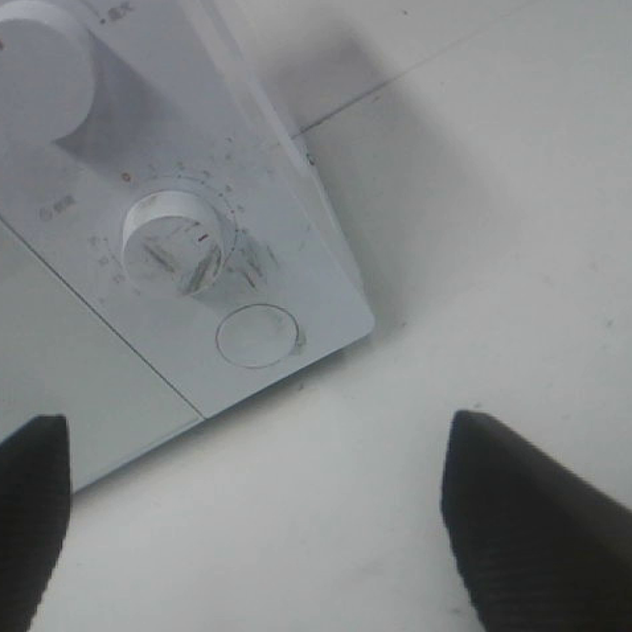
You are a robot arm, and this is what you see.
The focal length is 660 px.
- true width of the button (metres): 0.036
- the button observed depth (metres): 0.281
